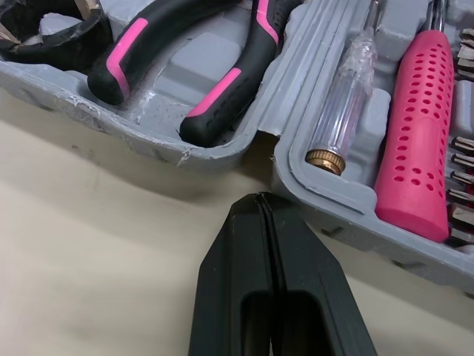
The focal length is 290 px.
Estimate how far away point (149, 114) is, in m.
0.106
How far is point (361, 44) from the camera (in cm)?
11.9
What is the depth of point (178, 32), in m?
0.120
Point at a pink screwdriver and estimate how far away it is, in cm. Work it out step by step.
Pixel: (418, 126)
Edges: (389, 119), (450, 121)
Span in pixels = √((450 − 389)² + (121 − 119)²) = 61 px
Real span ≈ 2.1 cm
Distance = focal length × real span / span in pixels = 290 × 2.1 / 61 = 10.0 cm
